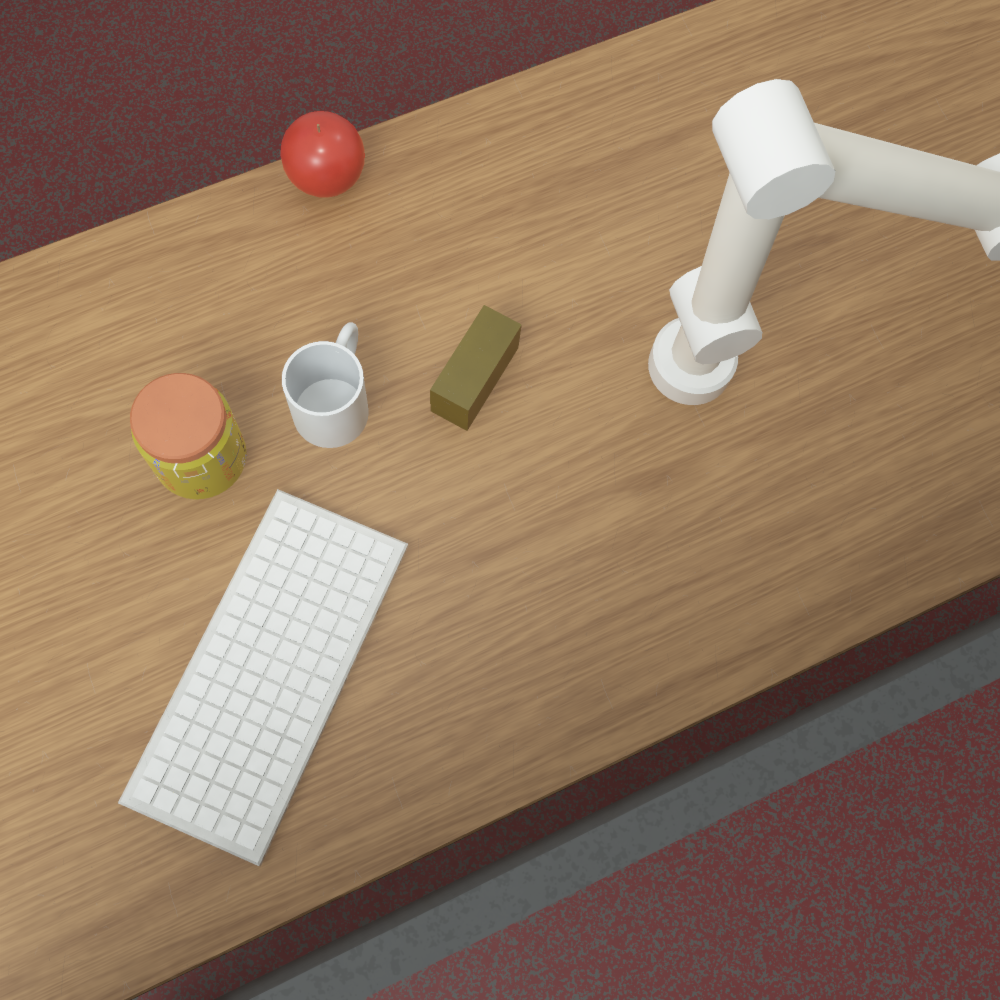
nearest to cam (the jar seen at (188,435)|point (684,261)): The jar seen at (188,435)
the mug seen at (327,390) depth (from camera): 1.109 m
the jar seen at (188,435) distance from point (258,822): 0.327 m
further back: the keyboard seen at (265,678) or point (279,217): Point (279,217)
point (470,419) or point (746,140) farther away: Point (470,419)
